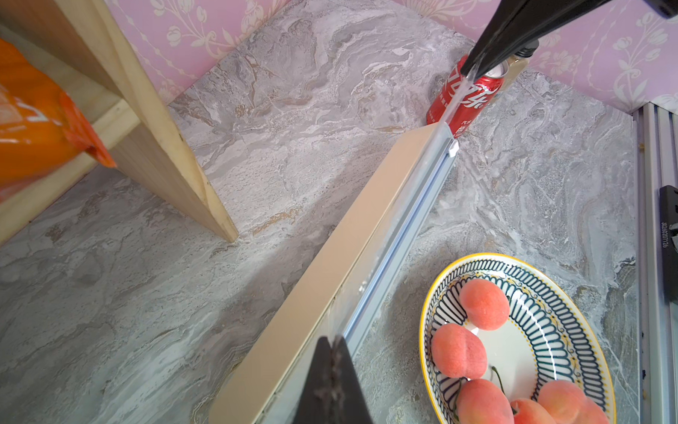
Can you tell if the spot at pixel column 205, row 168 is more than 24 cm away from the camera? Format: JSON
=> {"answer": true}
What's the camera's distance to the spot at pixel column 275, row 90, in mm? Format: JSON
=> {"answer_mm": 408}
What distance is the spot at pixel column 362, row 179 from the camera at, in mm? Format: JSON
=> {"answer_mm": 369}
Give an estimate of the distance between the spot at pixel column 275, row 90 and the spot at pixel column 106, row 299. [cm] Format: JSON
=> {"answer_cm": 34.2}
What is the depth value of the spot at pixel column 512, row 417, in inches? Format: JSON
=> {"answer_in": 9.3}
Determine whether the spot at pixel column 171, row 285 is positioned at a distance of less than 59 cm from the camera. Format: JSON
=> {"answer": true}
